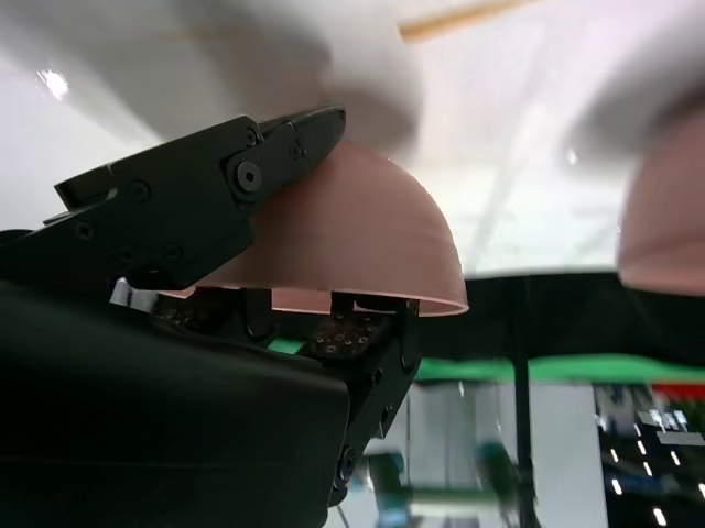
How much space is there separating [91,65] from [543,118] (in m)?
0.179

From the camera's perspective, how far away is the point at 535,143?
212 mm

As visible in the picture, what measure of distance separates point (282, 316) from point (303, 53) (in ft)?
2.652

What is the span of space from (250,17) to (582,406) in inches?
77.52

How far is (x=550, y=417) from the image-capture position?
1.742m

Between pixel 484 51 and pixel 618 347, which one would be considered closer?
pixel 484 51

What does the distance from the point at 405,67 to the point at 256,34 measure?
53mm

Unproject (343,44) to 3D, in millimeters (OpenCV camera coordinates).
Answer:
(-4, -74, 143)

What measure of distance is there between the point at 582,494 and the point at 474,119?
197.1 centimetres

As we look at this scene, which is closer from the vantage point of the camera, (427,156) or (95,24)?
(95,24)

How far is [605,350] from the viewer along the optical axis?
32.76 inches

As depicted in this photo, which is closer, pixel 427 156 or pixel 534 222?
pixel 427 156

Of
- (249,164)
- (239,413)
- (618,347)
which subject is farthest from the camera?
(618,347)

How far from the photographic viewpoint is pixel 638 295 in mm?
804

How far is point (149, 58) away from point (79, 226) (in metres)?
0.106

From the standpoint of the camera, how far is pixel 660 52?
0.491 ft

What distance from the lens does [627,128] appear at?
199 mm

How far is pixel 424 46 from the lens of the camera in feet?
0.477

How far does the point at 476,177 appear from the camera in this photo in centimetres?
25.1

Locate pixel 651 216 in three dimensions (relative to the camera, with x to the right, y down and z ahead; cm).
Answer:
(12.2, -2.1, 17.7)

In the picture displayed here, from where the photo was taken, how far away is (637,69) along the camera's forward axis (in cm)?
15.9

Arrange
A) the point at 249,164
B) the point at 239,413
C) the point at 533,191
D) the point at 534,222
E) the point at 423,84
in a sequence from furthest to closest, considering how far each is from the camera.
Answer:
1. the point at 534,222
2. the point at 533,191
3. the point at 423,84
4. the point at 249,164
5. the point at 239,413

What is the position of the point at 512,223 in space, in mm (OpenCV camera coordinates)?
(121, -33, 335)
